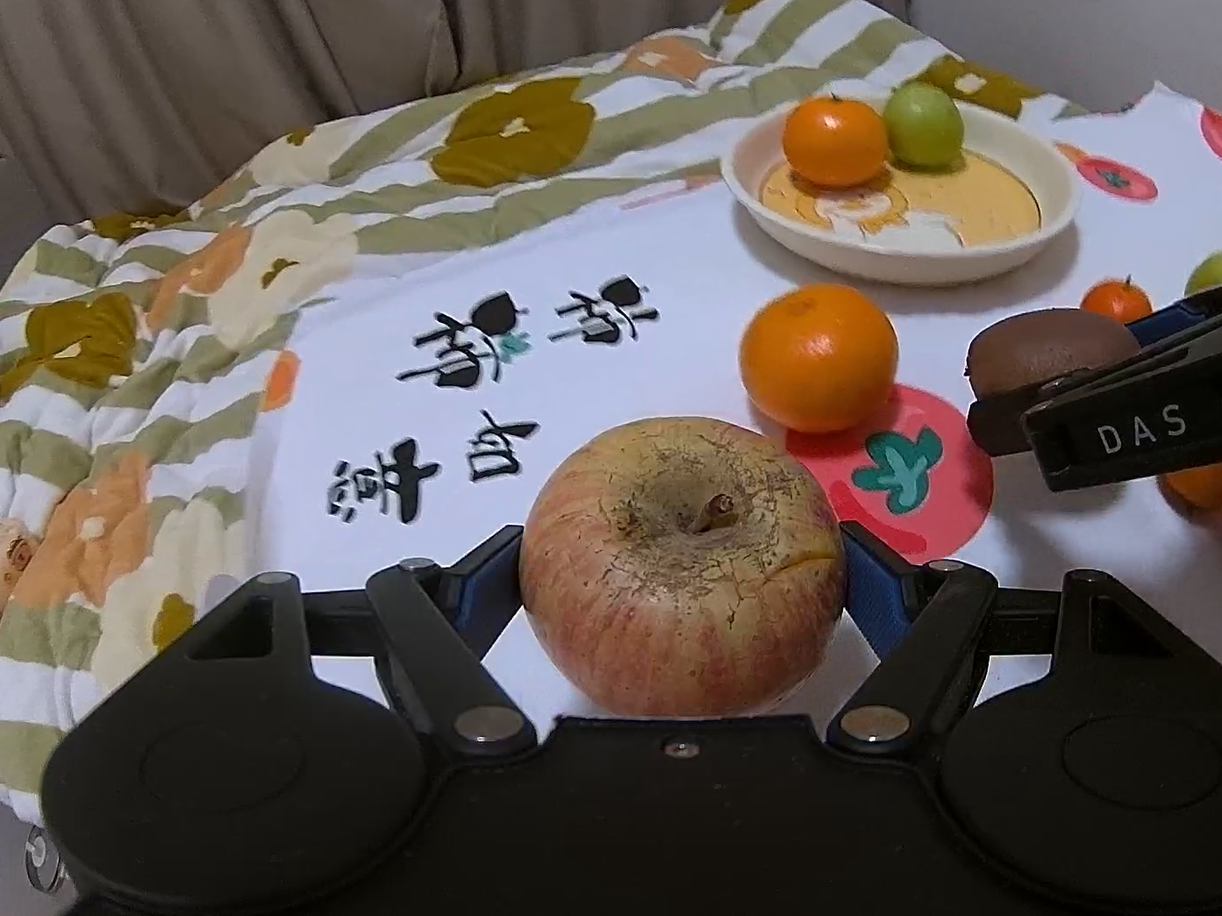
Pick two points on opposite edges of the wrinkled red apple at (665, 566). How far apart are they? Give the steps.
Actual size ≈ 6.3 cm
Opposite edges: (519, 566), (844, 566)
Apparent size = 844 - 519 = 325 px
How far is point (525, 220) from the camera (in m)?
0.770
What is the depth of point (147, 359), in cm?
69.3
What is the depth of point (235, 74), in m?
0.980
